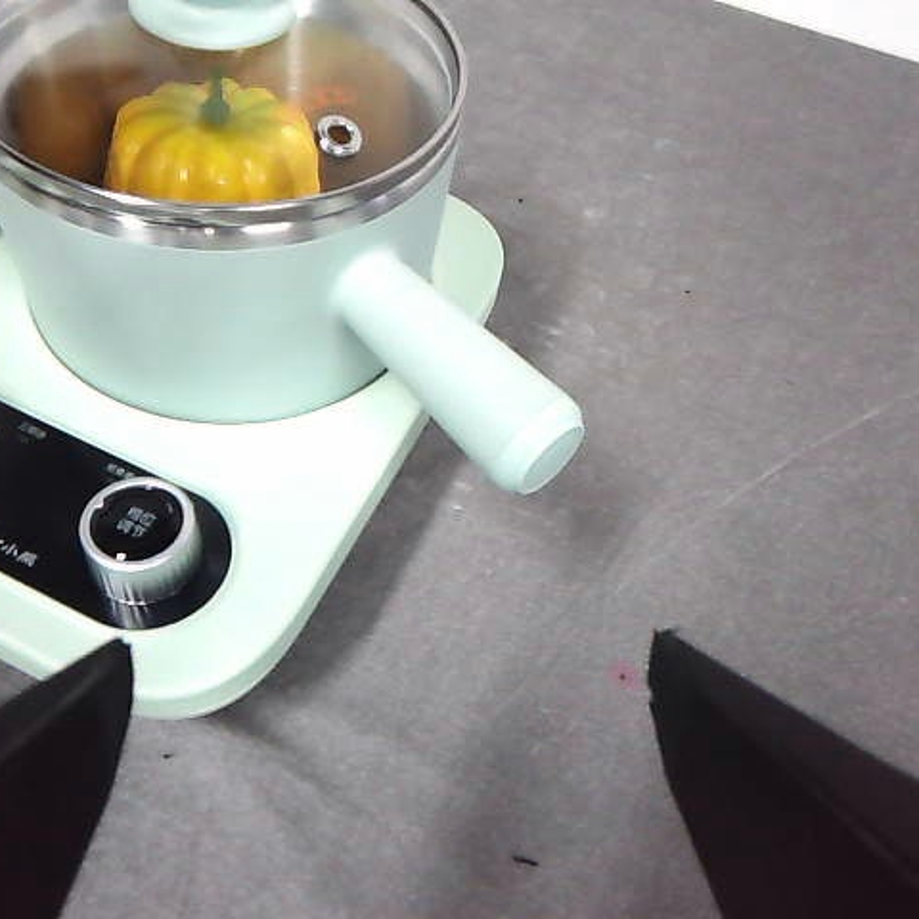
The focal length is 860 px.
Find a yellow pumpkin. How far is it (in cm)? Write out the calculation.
Pixel: (215, 140)
Edges: (112, 139), (314, 139)
Apparent span = 314 - 112 = 202 px
True span ~ 7.3 cm
Depth = focal length * true span / apparent span = 860 * 7.3 / 202 = 31.1 cm
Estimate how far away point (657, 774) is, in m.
0.298
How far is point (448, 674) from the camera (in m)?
0.312
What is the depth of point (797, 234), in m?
0.479
